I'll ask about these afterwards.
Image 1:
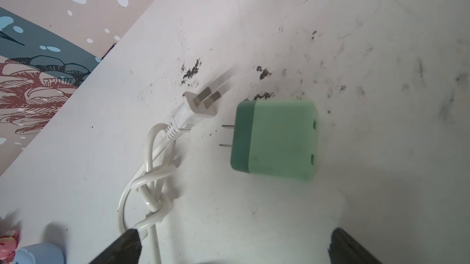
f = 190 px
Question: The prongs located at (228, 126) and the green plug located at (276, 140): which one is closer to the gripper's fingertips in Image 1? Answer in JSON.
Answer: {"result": "green plug"}

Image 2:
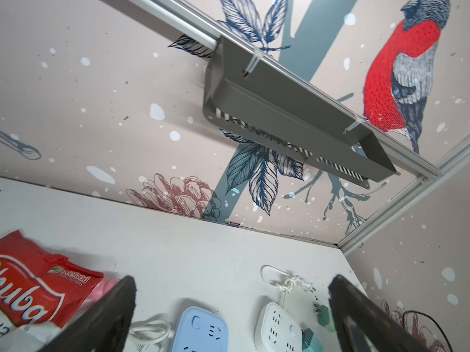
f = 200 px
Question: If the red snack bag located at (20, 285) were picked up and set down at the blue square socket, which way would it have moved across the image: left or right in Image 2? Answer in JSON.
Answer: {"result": "right"}

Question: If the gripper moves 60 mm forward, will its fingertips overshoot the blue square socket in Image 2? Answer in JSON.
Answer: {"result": false}

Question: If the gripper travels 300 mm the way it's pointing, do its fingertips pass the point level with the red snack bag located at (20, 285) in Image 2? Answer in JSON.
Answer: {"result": true}

